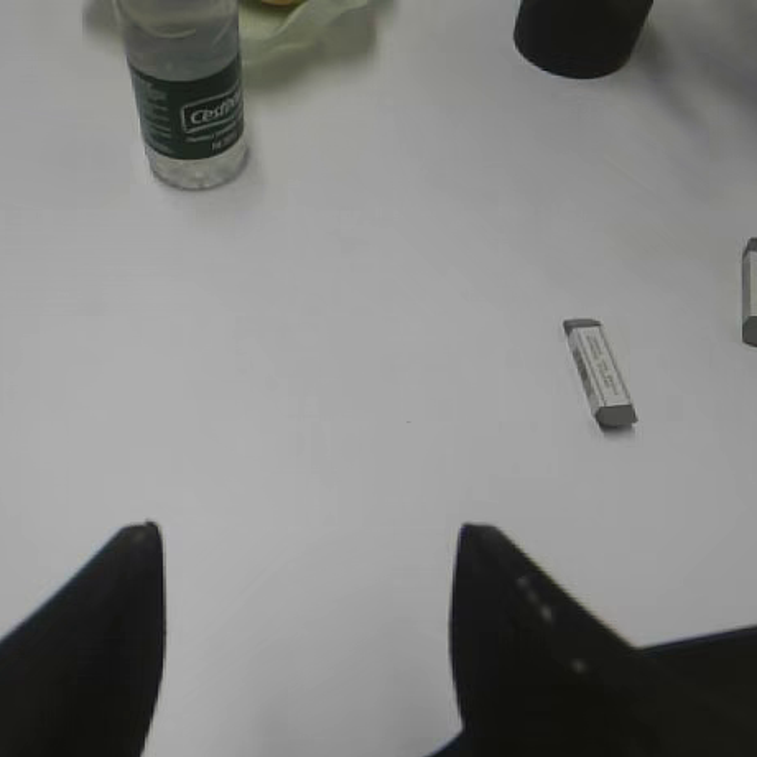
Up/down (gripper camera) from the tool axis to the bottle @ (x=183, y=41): Up.
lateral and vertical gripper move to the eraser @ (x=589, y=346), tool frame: Right by 5.7 inches, then down by 2.3 inches.
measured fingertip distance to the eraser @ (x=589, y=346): 12.7 inches.
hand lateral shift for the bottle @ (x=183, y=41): Left by 2.2 inches.
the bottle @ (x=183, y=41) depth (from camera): 15.3 inches.
